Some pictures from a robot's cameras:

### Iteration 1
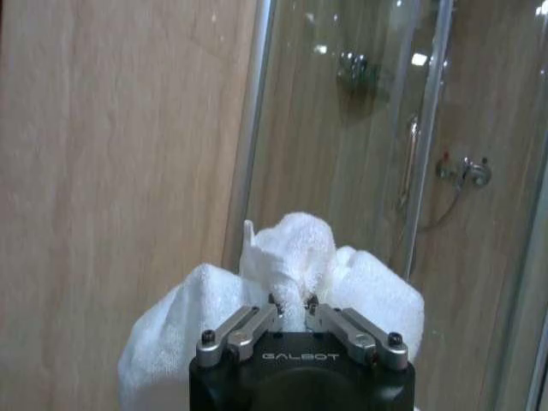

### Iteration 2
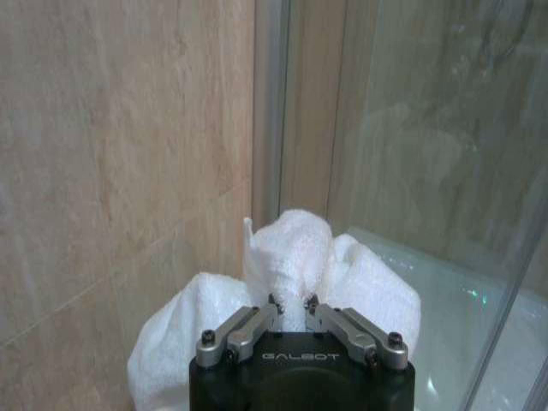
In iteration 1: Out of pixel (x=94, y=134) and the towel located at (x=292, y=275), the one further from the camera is pixel (x=94, y=134).
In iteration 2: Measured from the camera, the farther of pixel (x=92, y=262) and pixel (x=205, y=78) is pixel (x=205, y=78).
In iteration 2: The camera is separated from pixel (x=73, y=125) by 8.3 inches.
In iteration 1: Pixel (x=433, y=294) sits 51.3 inches from the camera.
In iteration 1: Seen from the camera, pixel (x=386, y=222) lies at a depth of 24.1 inches.
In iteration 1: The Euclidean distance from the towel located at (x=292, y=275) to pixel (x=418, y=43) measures 22.9 inches.
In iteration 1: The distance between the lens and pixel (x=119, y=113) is 18.9 inches.
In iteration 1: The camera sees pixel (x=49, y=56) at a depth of 15.2 inches.
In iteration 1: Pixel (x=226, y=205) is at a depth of 30.3 inches.
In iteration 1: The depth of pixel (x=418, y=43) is 23.3 inches.
